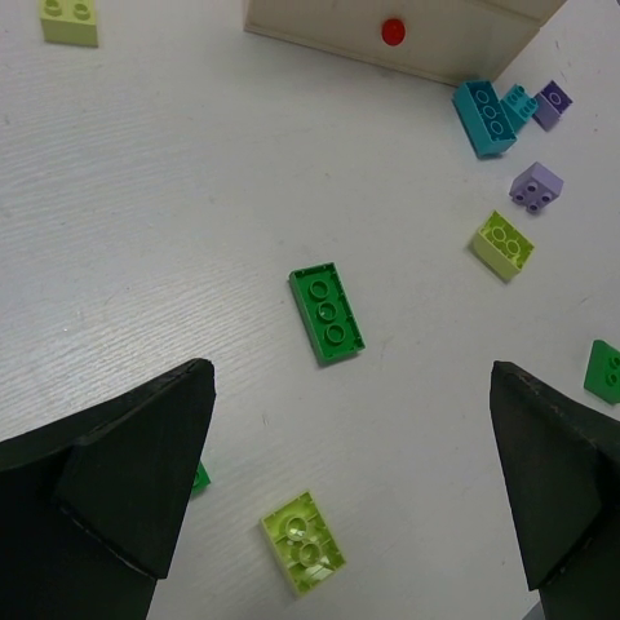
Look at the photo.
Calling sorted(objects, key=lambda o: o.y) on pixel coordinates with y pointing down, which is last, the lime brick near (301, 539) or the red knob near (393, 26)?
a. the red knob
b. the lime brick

b

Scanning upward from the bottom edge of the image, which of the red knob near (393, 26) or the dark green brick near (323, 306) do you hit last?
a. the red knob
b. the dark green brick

a

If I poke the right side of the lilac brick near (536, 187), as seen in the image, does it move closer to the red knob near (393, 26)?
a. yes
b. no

a

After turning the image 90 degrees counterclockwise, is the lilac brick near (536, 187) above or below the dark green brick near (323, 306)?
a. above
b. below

a

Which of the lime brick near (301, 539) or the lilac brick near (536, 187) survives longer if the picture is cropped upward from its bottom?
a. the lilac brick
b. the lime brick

a

